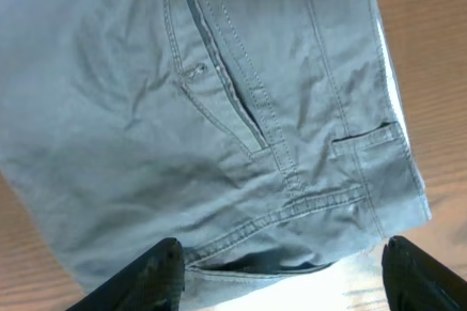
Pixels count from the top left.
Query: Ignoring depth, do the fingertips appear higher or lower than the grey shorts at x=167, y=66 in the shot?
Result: lower
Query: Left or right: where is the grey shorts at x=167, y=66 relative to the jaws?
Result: left
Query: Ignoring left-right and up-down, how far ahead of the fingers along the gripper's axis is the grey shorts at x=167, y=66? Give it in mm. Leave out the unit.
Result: 162
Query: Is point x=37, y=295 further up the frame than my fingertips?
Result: no
